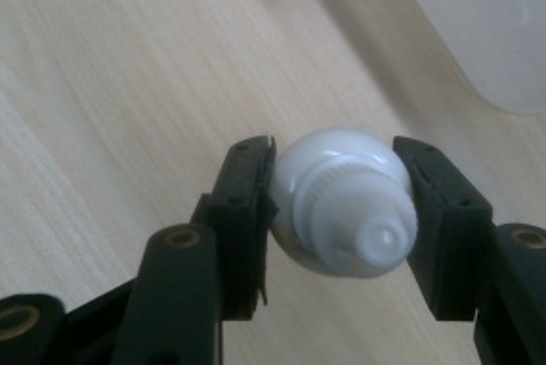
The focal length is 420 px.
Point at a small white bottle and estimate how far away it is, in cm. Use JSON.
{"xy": [344, 224], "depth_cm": 7.2}
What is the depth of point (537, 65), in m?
0.140
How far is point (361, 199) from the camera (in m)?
0.073
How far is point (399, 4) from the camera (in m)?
0.179
